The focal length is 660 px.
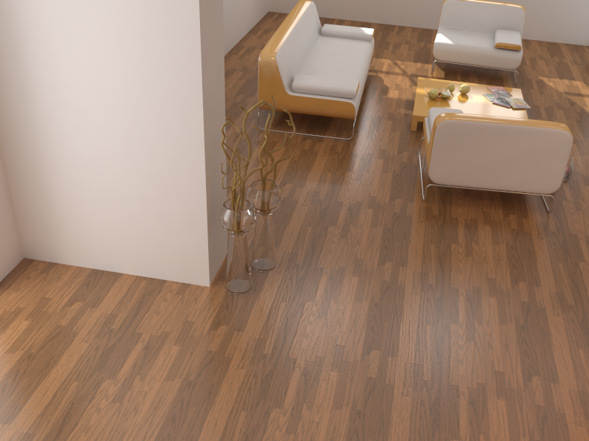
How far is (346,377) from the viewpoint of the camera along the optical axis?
3.18 m

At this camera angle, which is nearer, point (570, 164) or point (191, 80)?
point (191, 80)

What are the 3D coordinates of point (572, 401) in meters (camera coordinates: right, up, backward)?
(1.32, -0.86, -3.09)

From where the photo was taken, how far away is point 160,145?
10.9 ft

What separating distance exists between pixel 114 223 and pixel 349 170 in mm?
2005

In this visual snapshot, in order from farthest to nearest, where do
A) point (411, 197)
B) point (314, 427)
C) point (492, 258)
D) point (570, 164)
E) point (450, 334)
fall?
point (570, 164)
point (411, 197)
point (492, 258)
point (450, 334)
point (314, 427)

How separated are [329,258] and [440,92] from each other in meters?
2.70

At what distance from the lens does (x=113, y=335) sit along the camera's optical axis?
338 centimetres

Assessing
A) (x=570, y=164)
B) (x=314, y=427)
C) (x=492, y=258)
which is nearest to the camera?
(x=314, y=427)

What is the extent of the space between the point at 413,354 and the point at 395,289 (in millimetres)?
532

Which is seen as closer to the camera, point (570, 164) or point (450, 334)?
point (450, 334)

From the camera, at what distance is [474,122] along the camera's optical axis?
427 cm

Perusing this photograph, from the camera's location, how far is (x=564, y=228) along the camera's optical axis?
174 inches

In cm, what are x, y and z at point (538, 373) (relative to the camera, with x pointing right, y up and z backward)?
(122, -76, -324)

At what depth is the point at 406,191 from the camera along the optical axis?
15.7ft

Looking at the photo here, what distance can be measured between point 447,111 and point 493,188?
0.81m

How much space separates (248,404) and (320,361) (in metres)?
0.44

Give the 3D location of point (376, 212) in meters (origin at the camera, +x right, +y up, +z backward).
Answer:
(0.57, 0.05, -4.51)

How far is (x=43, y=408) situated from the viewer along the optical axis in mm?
2969

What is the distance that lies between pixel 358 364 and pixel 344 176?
1.99m

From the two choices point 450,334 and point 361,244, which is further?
point 361,244

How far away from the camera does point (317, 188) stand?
4.77 meters

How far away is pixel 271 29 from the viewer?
8.17m
